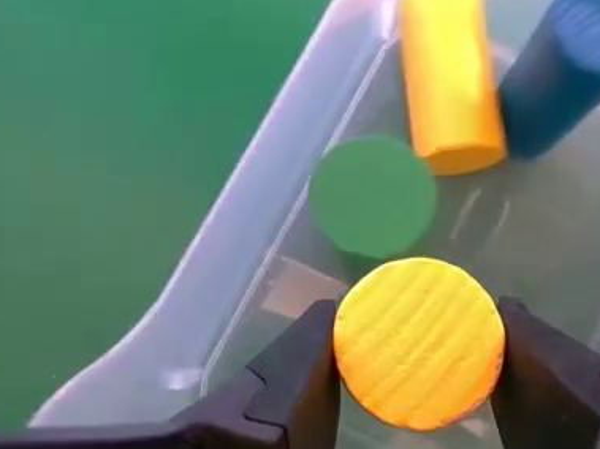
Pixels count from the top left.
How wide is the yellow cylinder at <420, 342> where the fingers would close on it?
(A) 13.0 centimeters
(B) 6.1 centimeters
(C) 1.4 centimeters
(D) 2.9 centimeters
D
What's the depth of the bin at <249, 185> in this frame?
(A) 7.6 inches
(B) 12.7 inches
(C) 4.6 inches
A
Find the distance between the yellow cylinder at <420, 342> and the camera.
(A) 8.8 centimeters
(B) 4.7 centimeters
A
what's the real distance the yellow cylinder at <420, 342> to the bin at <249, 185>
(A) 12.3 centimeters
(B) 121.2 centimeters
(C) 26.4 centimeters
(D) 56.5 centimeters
A
